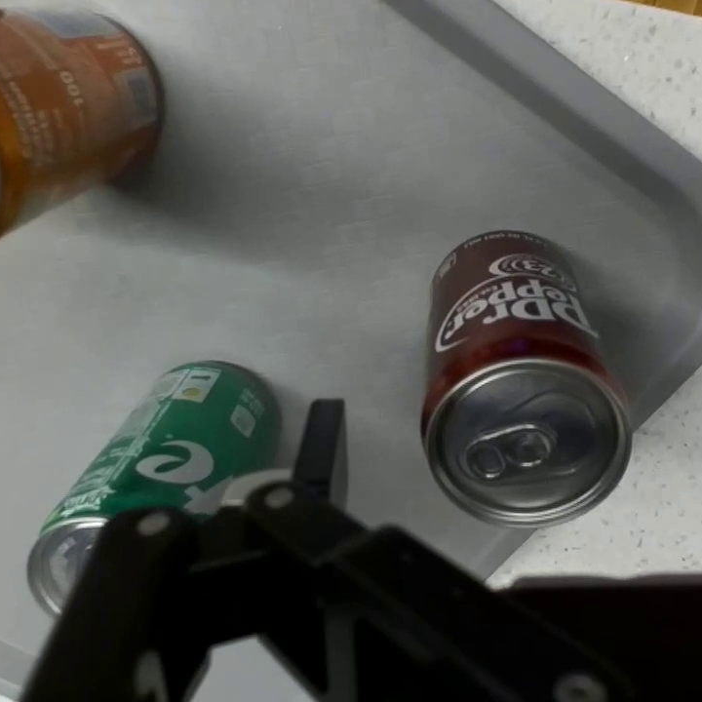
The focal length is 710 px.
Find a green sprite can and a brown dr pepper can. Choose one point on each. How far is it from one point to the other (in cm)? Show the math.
Green sprite can: at (195, 440), depth ≈ 24.8 cm
Brown dr pepper can: at (525, 412), depth ≈ 18.3 cm
Difference in the image plane ≈ 10.5 cm
Depth difference = 24.8 - 18.3 = 6.5 cm
Total distance = √(difference in the image plane² + depth difference²) = √(10.5² + 6.5²) = 12.3 cm
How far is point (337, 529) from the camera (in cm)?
10.1
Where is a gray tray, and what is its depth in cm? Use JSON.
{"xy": [381, 133], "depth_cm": 25.8}
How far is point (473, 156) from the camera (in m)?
0.260
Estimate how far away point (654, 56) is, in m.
0.243
